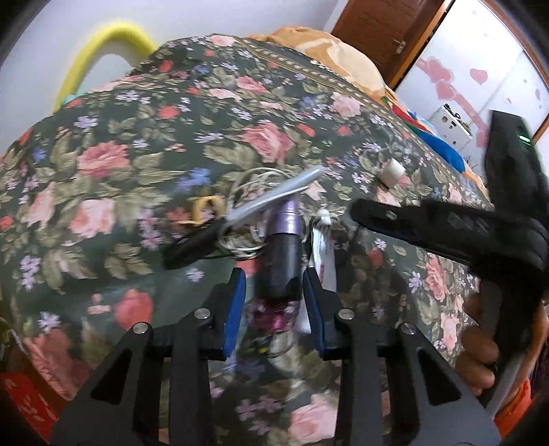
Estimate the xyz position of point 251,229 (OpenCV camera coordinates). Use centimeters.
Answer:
(-1.7, 0.6, 15.2)

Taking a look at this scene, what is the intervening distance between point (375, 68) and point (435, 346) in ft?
2.150

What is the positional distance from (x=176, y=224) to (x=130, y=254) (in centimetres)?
3.6

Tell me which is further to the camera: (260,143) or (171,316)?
(260,143)

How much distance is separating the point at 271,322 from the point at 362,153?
0.264 metres

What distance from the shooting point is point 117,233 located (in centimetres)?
9.5

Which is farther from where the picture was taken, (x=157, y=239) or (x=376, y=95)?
(x=376, y=95)

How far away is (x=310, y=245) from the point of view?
0.560ft

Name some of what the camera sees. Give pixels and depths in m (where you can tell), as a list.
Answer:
- white packet [324, 254]: 0.174 m
- door [387, 31]
- white cable [247, 185]
- yellow ring [205, 205]
- yellow foam hoop [100, 42]
- floral bedspread [144, 144]: 0.152 m

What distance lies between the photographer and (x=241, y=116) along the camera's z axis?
0.752 feet

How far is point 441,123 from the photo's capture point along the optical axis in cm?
113.0

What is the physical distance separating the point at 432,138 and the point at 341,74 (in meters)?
0.257

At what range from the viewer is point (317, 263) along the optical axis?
6.43 inches

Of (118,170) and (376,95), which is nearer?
(118,170)

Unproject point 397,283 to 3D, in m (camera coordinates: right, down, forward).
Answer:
(0.124, 0.063, 0.180)

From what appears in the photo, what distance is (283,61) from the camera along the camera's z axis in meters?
0.327

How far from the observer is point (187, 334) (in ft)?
0.212

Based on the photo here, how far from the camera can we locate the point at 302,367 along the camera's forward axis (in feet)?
0.390
